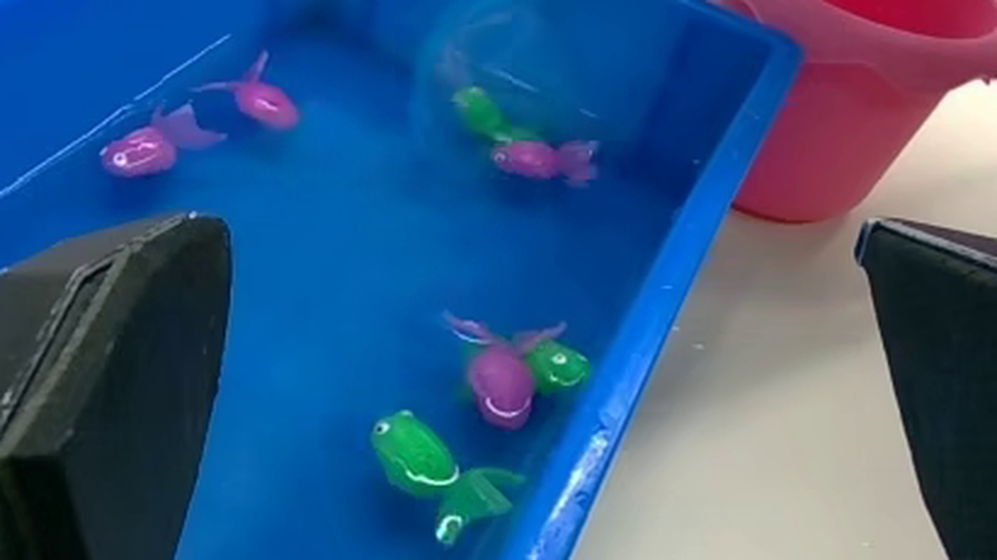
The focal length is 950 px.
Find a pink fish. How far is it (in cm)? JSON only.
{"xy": [534, 161], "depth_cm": 33.6}
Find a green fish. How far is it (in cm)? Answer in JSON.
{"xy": [416, 459], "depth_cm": 23.2}
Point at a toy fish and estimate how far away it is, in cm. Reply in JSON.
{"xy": [503, 381], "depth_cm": 25.3}
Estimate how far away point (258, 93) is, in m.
0.324
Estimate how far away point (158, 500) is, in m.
0.074
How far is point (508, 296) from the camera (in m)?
0.298
